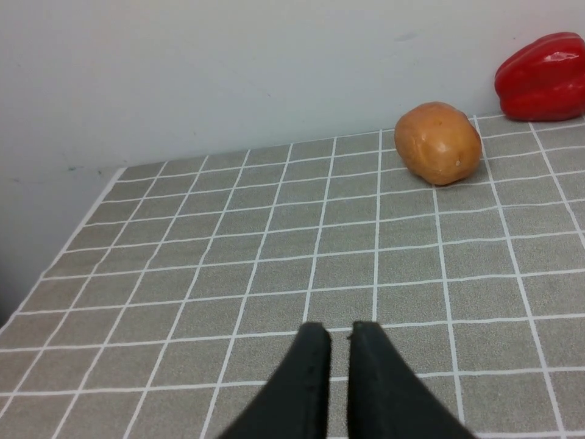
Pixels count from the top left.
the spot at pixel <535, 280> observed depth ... 35 centimeters.
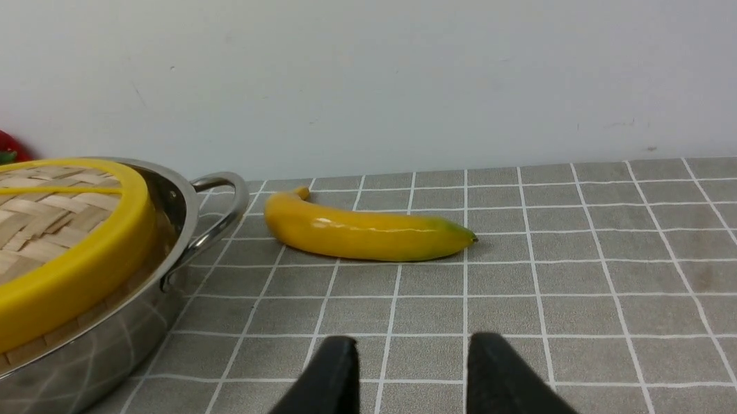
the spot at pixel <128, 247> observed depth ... 36 centimeters.
